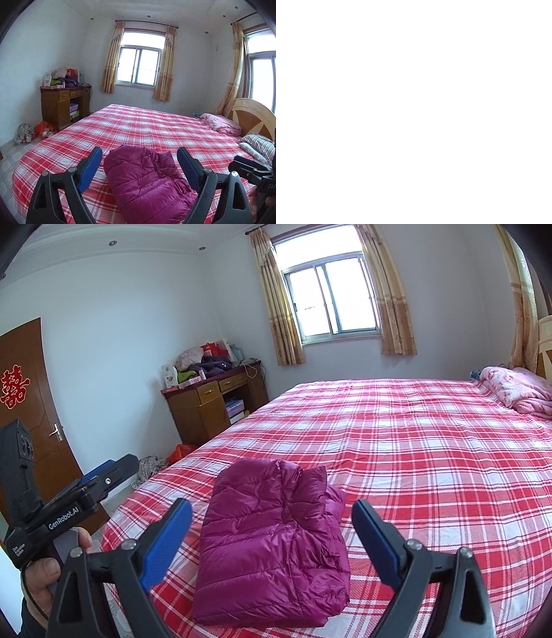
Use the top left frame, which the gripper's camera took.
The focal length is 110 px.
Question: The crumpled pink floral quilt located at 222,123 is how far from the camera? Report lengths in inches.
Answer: 39.2

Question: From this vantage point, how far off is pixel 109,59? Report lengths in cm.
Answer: 203.5

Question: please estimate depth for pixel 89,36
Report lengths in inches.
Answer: 76.0

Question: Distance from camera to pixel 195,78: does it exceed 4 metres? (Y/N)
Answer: N

